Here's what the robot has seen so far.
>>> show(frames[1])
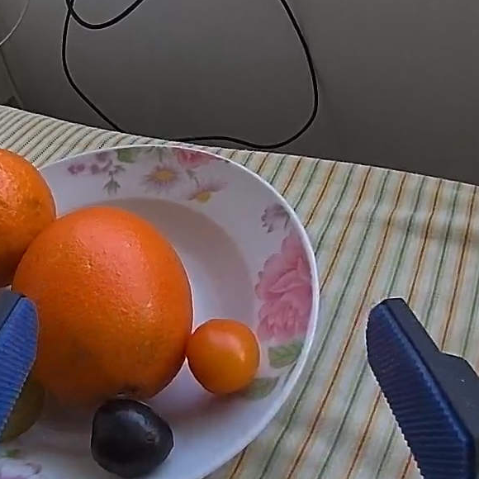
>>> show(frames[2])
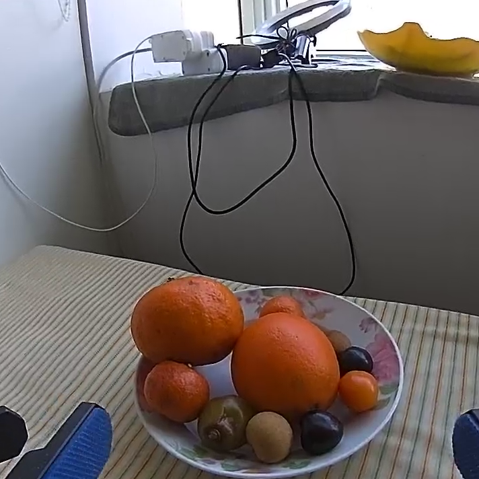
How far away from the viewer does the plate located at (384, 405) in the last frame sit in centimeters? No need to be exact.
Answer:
Depth: 23 centimeters.
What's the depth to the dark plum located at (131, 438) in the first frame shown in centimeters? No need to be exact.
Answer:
Around 13 centimeters.
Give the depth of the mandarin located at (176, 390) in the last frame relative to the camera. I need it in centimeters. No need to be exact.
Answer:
That's 22 centimeters.
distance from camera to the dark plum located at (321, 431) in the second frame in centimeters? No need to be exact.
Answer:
I'd say 21 centimeters.
